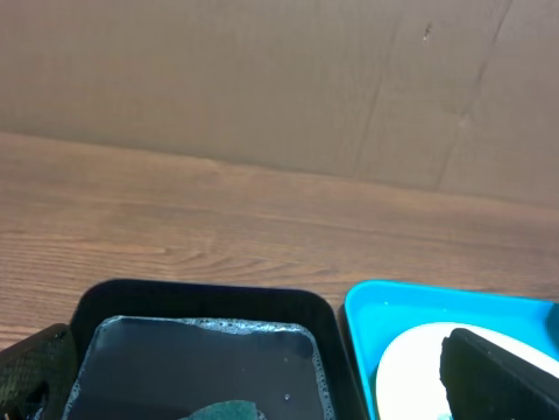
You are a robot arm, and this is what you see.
What is the distance between the camera and the spot at (376,231)? Tell me briefly.
Answer: Maybe 49.2 centimetres.
What distance separates the spot at (418,342) from the camera? Tell me briefly.
Answer: Estimated at 30.9 centimetres.
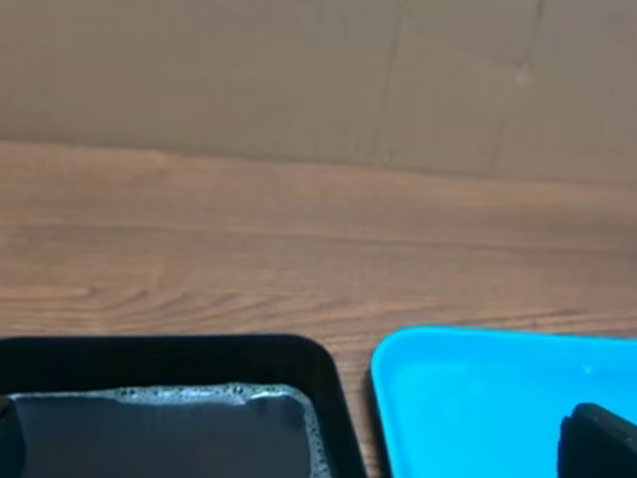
What is the distance between the camera and the spot at (468,47)? Tell me briefly.
Answer: Maybe 58.4 centimetres.
What distance separates the spot at (65,427) from the camera? Tell me briefly.
Answer: Estimated at 27.8 centimetres.
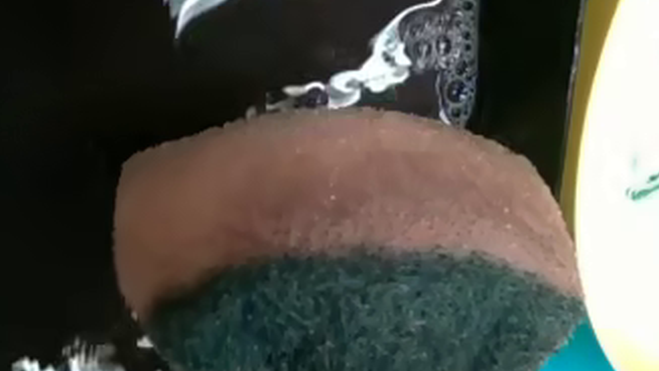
What is the distance between the camera and the spot at (75,140)? Tell me briefly.
Answer: Maybe 14.3 centimetres.
What distance separates the spot at (196,117) from the camera? Tell me briefly.
Answer: Estimated at 14.8 centimetres.
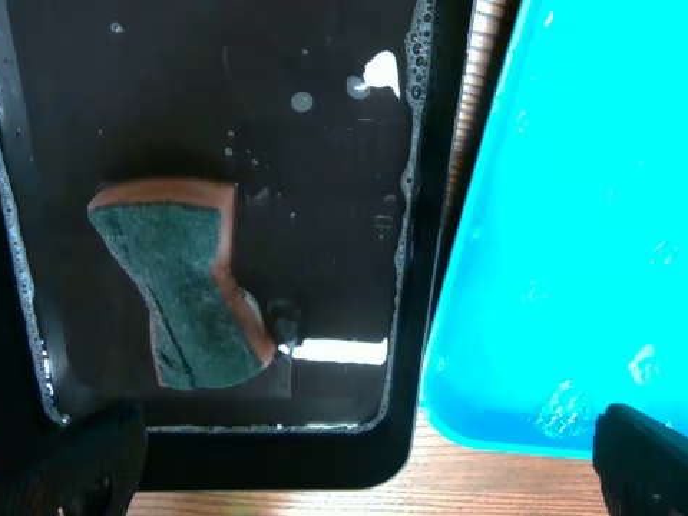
What is the distance between the camera and the spot at (389,423)? Tell me briefly.
Answer: Maybe 24.7 centimetres.
What distance separates the spot at (478,326) from the camera? Tell me briefly.
Answer: Estimated at 24.4 centimetres.
